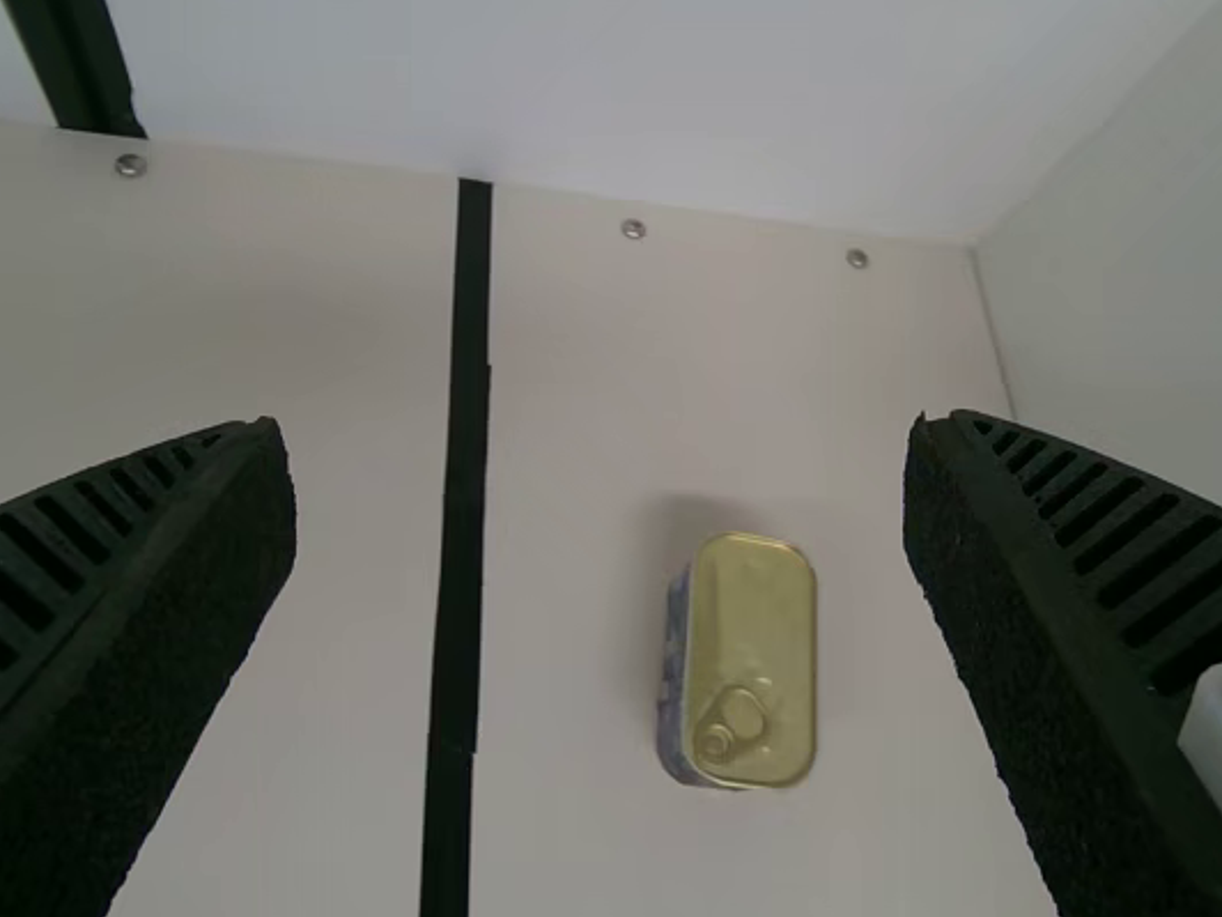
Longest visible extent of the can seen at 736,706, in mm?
about 100mm
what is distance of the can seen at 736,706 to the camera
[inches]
about 14.1in
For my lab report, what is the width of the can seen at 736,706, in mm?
about 62mm
